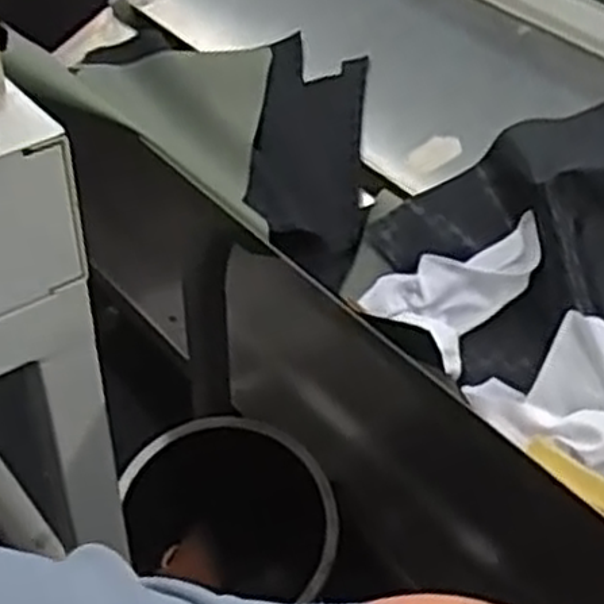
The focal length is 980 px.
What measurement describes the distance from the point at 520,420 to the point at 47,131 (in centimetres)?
38.2

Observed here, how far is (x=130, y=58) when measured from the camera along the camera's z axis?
3.501 ft

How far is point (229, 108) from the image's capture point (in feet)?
3.502

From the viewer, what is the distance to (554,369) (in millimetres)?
703

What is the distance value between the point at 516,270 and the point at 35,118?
15.18 inches

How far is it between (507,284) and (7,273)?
0.383 metres

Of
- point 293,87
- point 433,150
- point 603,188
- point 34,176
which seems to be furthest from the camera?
point 293,87

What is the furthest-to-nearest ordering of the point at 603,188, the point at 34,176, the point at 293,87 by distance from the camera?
the point at 293,87 > the point at 603,188 > the point at 34,176

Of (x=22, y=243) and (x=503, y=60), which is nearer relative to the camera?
(x=22, y=243)

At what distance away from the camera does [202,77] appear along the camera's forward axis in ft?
3.439

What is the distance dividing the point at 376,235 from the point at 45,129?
329 mm

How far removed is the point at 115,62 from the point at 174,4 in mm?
98

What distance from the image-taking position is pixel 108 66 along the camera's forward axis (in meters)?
1.070

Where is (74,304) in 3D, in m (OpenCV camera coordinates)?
(-0.172, 0.002, 0.746)

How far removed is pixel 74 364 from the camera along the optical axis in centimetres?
77.5

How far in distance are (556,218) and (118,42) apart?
57.6 centimetres

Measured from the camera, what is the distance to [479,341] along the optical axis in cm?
78.9

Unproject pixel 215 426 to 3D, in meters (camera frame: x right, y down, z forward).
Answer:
(-0.103, 0.148, 1.170)

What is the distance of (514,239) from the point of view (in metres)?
0.807

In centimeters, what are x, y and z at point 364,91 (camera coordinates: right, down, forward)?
(6.2, -20.9, 97.2)

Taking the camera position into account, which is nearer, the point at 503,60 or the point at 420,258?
the point at 420,258

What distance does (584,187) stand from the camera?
776 mm

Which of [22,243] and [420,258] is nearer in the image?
[22,243]
